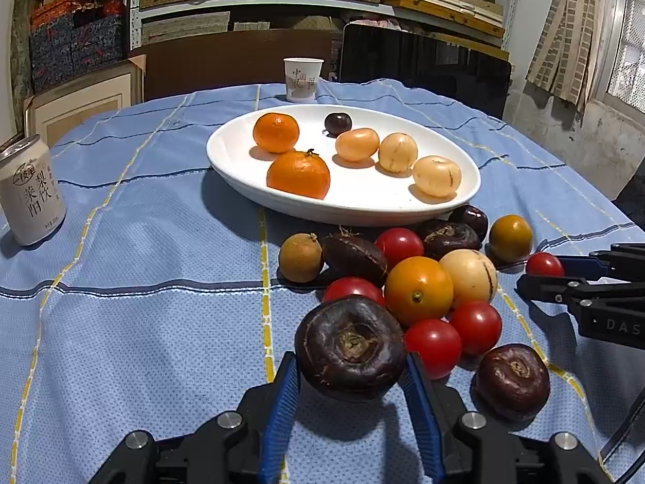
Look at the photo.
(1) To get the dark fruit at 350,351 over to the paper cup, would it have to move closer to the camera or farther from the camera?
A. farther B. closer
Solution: A
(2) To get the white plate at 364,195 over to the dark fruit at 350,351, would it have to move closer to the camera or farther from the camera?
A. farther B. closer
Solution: B
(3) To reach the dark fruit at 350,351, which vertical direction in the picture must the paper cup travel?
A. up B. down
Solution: B
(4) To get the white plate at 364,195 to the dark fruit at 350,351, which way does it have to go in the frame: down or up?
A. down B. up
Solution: A
